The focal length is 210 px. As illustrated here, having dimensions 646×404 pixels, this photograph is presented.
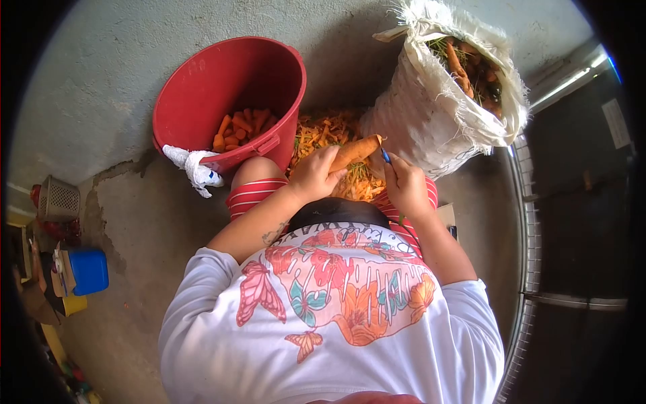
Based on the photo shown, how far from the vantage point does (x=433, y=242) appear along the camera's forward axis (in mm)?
343

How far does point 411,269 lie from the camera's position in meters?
0.252

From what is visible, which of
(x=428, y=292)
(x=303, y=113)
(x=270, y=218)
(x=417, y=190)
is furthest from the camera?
(x=303, y=113)

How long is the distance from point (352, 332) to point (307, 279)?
87 millimetres

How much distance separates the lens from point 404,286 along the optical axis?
0.237 meters

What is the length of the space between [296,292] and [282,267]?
0.038 metres

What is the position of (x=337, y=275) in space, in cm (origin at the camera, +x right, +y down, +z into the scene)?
(1.6, 9.2, 25.1)

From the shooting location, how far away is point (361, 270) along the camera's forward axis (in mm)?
255

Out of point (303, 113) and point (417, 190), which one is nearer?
point (417, 190)

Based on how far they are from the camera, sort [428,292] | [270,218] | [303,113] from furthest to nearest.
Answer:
[303,113] → [270,218] → [428,292]

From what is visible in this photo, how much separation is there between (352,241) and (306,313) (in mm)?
152

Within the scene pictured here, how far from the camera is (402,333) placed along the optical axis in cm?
18.6

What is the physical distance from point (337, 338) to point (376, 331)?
0.146ft

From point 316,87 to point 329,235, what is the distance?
775 millimetres

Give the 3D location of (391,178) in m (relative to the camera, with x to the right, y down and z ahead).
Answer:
(0.123, -0.044, 0.361)

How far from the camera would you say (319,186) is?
1.283 ft

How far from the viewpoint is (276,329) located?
19.4cm

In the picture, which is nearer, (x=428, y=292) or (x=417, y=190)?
(x=428, y=292)

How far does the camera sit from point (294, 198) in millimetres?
394

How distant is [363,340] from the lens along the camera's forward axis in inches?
7.46

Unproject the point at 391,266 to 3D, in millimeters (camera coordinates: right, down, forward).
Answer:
(89, 85, 256)

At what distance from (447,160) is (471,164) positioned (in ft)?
2.375
